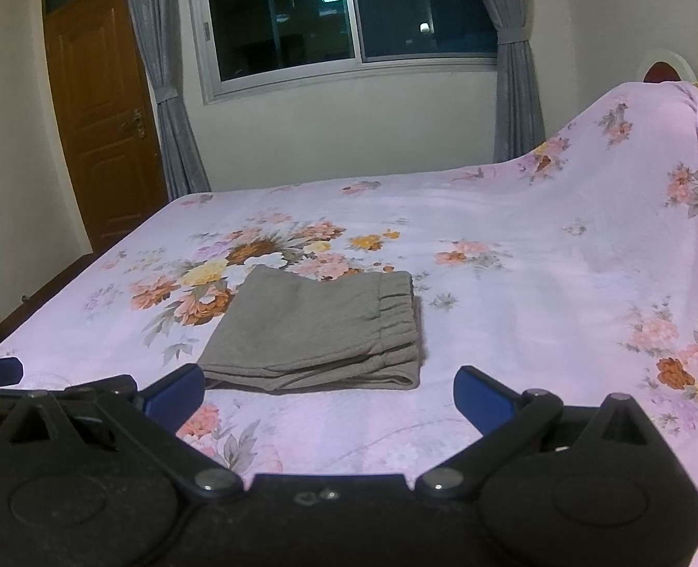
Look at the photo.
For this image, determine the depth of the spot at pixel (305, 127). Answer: 1.94 m
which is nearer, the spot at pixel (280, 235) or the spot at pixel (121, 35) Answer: the spot at pixel (280, 235)
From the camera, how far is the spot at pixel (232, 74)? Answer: 1.89 m
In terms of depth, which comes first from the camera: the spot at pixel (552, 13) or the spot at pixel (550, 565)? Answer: the spot at pixel (550, 565)
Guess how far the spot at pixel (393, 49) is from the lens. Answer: 1.79 m
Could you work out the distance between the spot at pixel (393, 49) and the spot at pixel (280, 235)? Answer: 1.48 m
